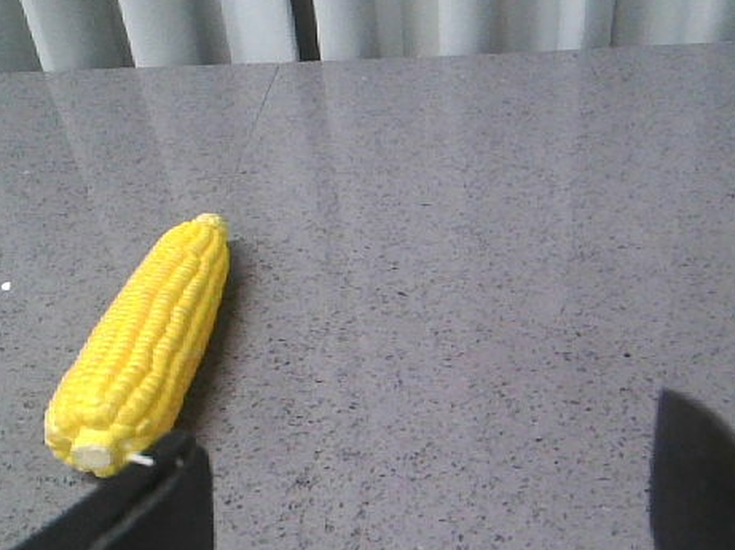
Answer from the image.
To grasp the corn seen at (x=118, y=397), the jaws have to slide left.
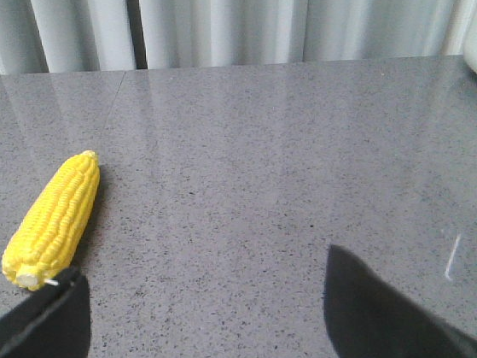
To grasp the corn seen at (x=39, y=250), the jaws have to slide left.
